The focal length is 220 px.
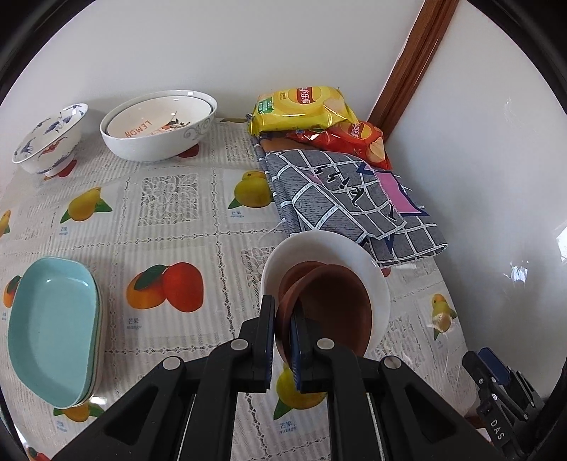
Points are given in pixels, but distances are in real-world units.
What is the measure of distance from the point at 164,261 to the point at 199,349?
0.097 metres

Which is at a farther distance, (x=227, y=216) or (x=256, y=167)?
(x=256, y=167)

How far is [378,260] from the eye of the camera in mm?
259

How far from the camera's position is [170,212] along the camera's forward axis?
240 millimetres

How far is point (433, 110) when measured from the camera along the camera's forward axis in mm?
343

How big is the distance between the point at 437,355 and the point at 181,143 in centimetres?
46.2

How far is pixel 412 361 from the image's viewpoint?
21.0 cm

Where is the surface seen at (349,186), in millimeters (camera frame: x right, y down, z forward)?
(100, -86, 292)

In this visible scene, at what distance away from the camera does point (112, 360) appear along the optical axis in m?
0.138

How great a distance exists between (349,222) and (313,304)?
0.105 meters

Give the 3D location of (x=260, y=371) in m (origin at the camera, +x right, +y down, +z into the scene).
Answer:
(-0.007, 0.044, 0.068)

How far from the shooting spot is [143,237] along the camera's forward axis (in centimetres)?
21.2

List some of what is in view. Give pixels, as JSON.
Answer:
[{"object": "white wall", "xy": [248, 50]}]

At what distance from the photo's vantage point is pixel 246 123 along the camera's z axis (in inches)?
15.45

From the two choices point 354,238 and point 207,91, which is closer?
point 354,238

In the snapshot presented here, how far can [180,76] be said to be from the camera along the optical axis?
0.957 ft

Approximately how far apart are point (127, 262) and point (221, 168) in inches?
7.03

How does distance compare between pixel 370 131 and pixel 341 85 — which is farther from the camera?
pixel 341 85
